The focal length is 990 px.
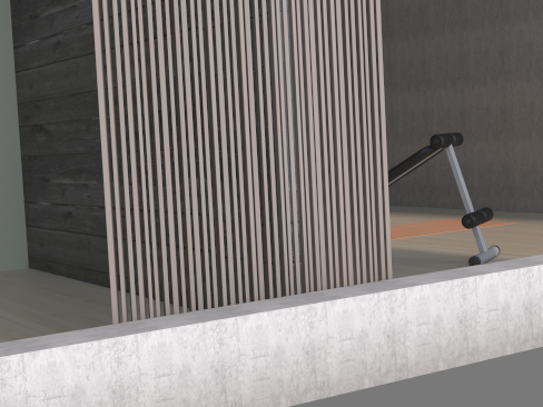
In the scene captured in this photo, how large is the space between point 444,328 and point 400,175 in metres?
2.45

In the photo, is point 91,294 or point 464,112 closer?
point 91,294

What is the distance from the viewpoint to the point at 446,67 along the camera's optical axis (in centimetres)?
915

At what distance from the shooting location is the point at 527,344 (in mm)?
3684

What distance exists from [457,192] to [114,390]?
6790 millimetres

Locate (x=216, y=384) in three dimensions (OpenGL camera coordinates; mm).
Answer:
(-165, -540, -2946)

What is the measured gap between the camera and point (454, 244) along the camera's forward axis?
6582 millimetres

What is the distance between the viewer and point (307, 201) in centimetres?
336

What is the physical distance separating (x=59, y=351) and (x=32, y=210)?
3800 millimetres

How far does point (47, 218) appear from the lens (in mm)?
6120

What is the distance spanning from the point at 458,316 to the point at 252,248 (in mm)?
803

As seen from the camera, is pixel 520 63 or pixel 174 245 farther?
pixel 520 63

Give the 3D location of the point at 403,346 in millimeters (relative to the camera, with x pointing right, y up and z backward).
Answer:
(446, -484, -3348)

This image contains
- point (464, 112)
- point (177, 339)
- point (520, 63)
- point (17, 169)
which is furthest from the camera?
point (464, 112)

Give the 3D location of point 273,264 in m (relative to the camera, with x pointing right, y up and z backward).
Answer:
(0.01, -0.25, -4.01)

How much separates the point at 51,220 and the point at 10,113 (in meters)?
0.83

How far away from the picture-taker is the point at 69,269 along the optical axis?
5.88 metres

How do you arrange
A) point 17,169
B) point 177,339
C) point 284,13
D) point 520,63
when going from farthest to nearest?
1. point 520,63
2. point 17,169
3. point 284,13
4. point 177,339

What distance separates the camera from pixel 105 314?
4617 mm

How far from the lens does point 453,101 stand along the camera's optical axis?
911 centimetres

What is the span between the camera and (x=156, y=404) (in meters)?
2.84

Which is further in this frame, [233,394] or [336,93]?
[336,93]

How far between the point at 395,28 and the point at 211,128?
22.4ft
